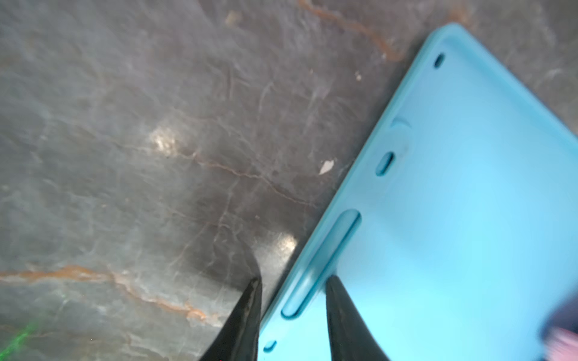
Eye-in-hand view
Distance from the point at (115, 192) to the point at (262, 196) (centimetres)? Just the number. 5.1
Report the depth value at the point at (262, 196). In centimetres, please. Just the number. 7.8
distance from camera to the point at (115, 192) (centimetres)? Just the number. 7.0
